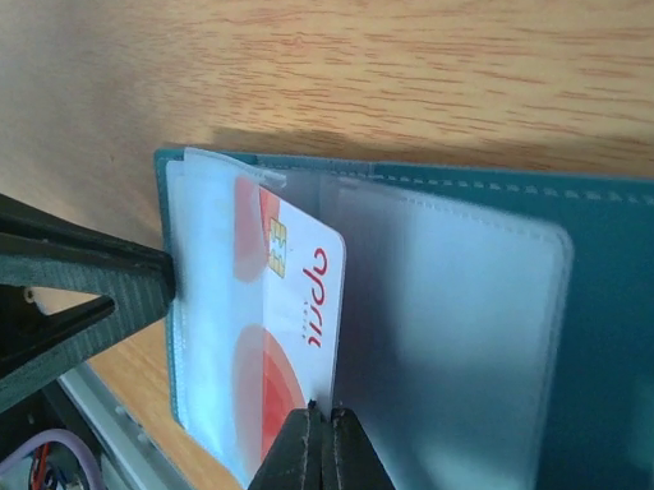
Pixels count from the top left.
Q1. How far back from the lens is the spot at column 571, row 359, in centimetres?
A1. roughly 7.7cm

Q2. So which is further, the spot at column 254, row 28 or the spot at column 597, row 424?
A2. the spot at column 254, row 28

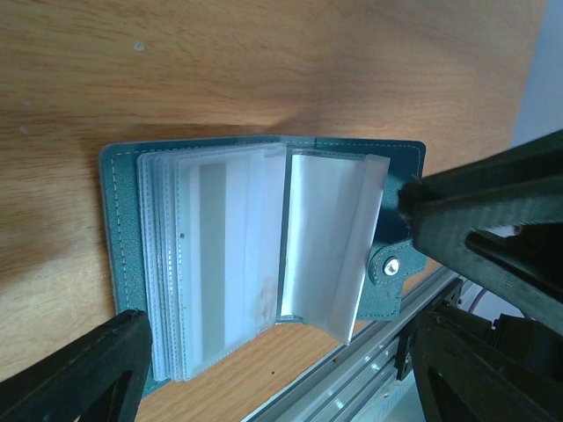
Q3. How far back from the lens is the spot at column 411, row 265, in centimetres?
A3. roughly 17.1cm

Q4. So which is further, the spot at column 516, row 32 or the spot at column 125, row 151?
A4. the spot at column 516, row 32

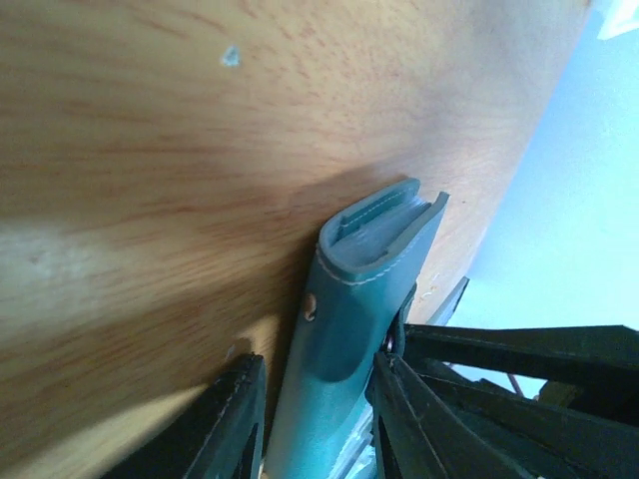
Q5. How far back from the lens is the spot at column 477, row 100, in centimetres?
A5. roughly 18.3cm

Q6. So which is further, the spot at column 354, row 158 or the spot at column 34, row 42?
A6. the spot at column 354, row 158

